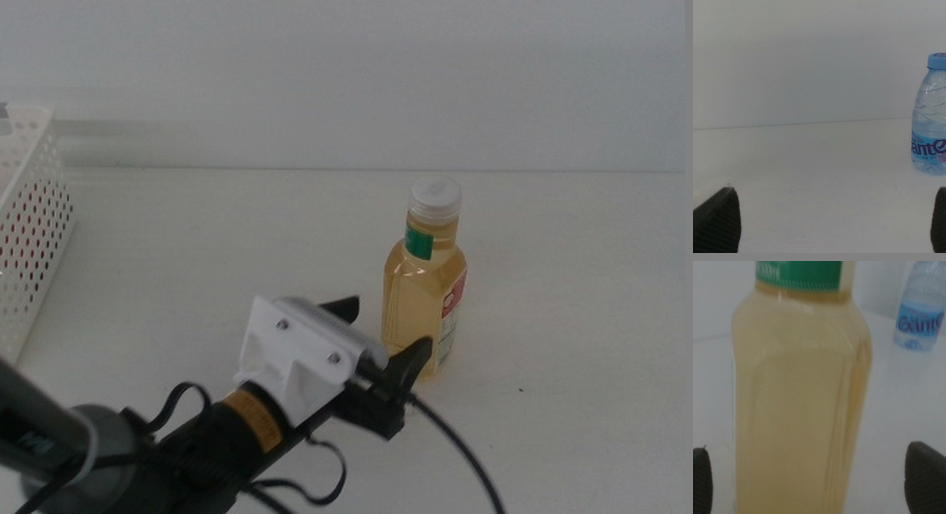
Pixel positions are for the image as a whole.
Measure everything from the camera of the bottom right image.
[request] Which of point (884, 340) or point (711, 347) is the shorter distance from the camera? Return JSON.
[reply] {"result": "point (711, 347)"}
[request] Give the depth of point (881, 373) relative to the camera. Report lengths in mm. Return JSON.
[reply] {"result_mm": 403}
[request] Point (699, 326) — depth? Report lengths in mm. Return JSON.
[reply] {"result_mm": 425}
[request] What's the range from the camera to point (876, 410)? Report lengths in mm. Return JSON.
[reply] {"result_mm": 326}
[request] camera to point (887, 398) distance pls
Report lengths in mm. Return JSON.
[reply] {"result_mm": 349}
